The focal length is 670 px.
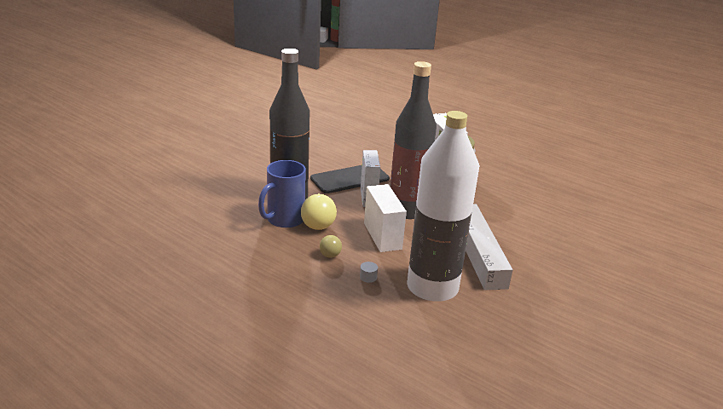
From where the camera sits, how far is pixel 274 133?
127.1cm

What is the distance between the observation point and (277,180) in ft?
4.00

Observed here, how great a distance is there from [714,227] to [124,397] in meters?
1.15

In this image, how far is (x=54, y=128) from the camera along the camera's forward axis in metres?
1.57

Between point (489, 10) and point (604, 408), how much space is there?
211.9 centimetres

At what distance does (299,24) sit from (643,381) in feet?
4.61

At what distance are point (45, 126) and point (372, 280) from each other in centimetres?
93.0

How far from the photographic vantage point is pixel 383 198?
1.22 metres

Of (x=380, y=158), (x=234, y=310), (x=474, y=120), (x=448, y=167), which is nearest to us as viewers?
(x=448, y=167)

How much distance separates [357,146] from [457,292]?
564 millimetres

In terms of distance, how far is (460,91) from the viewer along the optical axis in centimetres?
193.6

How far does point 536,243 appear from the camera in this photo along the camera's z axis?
127.3 cm

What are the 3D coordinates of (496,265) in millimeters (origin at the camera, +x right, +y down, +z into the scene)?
(226, 102, 1130)

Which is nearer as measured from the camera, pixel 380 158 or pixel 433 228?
pixel 433 228

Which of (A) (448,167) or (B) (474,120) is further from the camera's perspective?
(B) (474,120)

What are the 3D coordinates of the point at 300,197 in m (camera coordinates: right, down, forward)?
(-0.113, -0.013, 1.250)

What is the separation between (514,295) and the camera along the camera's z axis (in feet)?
3.71

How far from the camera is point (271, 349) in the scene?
98.5 cm

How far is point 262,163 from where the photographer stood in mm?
1485

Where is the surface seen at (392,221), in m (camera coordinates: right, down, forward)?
(0.055, 0.029, 1.188)

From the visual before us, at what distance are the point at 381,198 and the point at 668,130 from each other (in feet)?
3.18

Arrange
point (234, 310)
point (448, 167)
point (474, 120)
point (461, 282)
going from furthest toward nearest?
point (474, 120) > point (461, 282) > point (234, 310) > point (448, 167)
